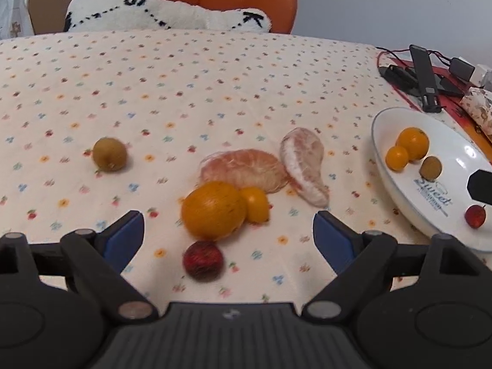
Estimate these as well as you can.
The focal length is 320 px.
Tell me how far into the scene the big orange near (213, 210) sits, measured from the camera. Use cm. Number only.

19.4

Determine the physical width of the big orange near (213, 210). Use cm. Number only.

4.1

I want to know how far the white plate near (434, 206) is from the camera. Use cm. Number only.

28.1

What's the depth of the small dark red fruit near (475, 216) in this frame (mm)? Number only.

259

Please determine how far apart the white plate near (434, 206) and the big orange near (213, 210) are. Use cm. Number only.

24.0

